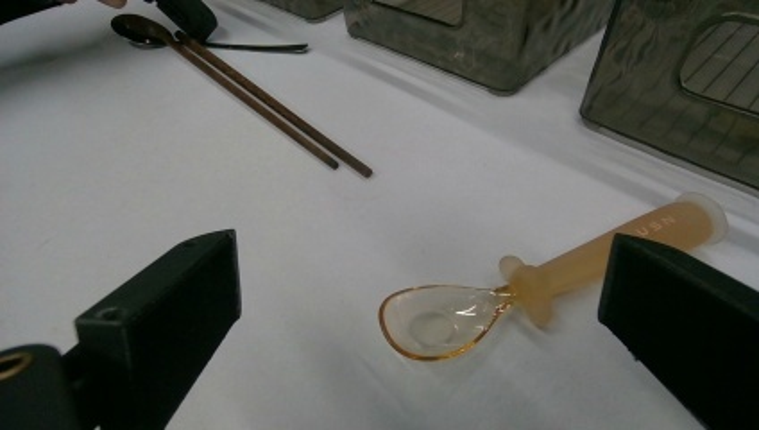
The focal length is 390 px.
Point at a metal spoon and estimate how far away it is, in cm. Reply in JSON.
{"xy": [145, 40], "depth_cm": 32.3}
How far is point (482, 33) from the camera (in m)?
0.208
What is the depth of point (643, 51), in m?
0.161
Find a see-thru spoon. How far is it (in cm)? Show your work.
Position in the image: (439, 318)
Edge pixels: (384, 338), (725, 222)
Size in pixels = sqrt((725 - 384)**2 + (338 - 222)**2) = 360 px
Real size ~ 13.9 cm
Depth = focal length * real size / size in pixels = 390 * 13.9 / 360 = 15.1 cm
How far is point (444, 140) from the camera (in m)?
0.204
